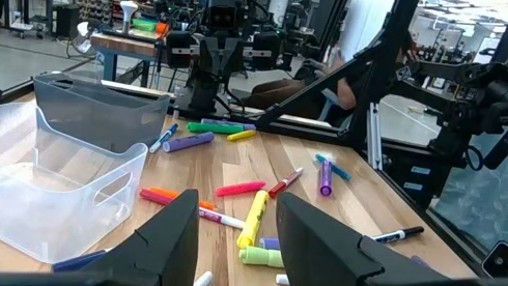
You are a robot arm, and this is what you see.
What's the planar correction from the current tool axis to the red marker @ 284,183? In the tool frame, pointing the fingers straight at the red marker @ 284,183 calls for a shift of 3.8 inches to the right and 6.7 inches down.
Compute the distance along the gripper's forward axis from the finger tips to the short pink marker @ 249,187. Roughly 13.7 inches ahead of the tips.
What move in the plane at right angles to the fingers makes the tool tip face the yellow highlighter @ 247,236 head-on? Roughly 1.0 inches to the right and 6.3 inches down.
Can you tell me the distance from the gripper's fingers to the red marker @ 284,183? About 16.7 inches from the red marker @ 284,183.
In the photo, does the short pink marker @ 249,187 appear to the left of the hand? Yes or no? no
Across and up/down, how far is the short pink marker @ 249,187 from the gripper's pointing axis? The alignment correction needed for the short pink marker @ 249,187 in the tool frame is 1.6 inches to the right and 6.4 inches down.
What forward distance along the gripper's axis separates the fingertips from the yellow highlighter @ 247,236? Looks like 8.6 inches.
